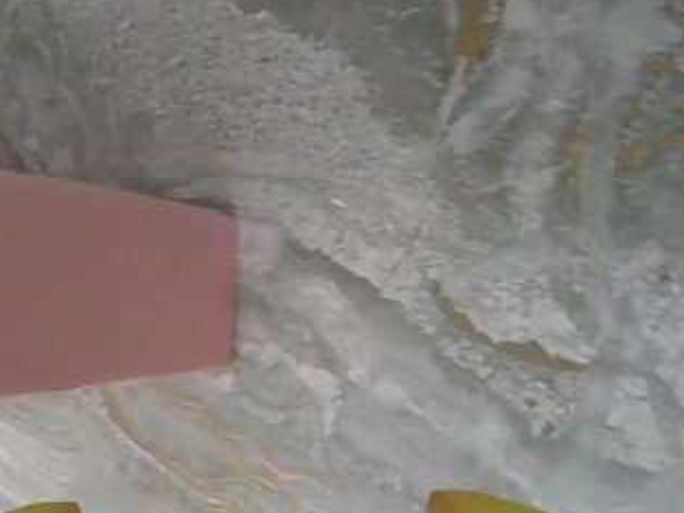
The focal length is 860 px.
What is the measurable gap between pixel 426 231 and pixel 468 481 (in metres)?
0.061

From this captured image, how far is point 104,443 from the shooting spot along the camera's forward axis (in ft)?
0.822

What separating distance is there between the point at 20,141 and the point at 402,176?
128mm

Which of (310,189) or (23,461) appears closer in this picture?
(310,189)

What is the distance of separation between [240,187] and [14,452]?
4.46 inches

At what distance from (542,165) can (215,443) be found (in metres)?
0.114

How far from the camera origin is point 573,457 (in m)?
0.204

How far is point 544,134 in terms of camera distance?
20.8cm

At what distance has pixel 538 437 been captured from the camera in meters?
0.207

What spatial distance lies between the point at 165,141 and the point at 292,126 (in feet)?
0.134

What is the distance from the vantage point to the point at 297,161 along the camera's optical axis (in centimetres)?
23.1

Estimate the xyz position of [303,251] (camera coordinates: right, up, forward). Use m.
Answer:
(-0.011, 0.002, 0.230)

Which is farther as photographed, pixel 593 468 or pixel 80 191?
pixel 593 468

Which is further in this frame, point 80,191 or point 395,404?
point 395,404

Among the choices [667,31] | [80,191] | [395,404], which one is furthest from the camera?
[395,404]

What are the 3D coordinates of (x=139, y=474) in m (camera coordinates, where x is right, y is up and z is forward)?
(-0.059, -0.063, 0.246)

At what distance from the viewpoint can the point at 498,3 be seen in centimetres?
21.3

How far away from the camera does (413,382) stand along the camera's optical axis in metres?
0.218

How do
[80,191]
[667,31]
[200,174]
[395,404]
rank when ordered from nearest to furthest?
1. [80,191]
2. [667,31]
3. [395,404]
4. [200,174]

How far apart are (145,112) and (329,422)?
10.4 cm

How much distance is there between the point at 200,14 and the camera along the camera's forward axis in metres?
0.243

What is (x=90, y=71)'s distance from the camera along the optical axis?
25.7 cm

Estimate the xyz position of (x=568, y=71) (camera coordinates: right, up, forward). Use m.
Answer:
(0.053, 0.044, 0.207)
